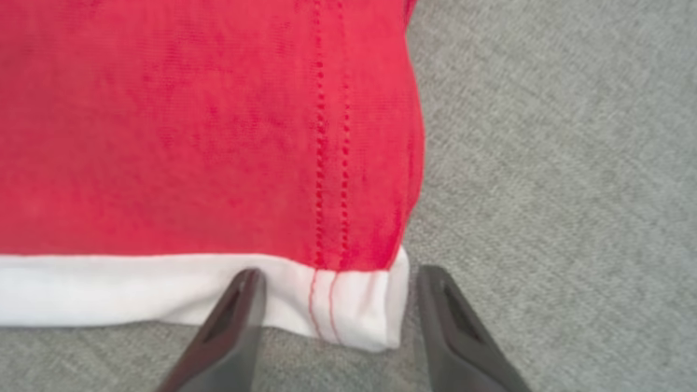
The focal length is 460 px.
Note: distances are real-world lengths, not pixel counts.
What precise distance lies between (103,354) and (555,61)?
129 millimetres

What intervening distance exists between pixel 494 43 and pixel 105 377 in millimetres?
121

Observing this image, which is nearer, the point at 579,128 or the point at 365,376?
the point at 365,376

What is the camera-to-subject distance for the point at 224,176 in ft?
0.331

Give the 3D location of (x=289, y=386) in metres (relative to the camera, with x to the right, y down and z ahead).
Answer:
(-0.013, 0.041, 0.094)

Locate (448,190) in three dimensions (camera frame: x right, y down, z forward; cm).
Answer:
(2.3, -0.1, 11.0)

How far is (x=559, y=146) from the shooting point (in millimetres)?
117

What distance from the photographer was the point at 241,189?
101 millimetres

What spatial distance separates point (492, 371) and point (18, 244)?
9.9 cm

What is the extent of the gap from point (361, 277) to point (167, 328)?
0.044 metres

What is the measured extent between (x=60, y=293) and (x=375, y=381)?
0.230ft

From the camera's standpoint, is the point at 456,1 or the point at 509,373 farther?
the point at 456,1

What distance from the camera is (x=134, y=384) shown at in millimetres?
91

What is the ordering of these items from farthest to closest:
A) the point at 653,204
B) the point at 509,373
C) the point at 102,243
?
the point at 653,204, the point at 102,243, the point at 509,373

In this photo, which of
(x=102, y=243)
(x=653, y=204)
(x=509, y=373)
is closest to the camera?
(x=509, y=373)

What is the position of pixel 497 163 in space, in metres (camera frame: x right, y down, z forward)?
(0.035, -0.007, 0.114)

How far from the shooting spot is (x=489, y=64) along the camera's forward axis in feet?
0.397

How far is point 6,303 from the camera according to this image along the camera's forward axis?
91 mm

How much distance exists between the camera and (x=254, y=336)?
8.7 cm

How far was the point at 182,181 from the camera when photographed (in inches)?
3.93

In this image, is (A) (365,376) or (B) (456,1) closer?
(A) (365,376)

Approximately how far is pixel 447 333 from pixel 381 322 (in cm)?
1.7

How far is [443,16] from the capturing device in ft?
0.404
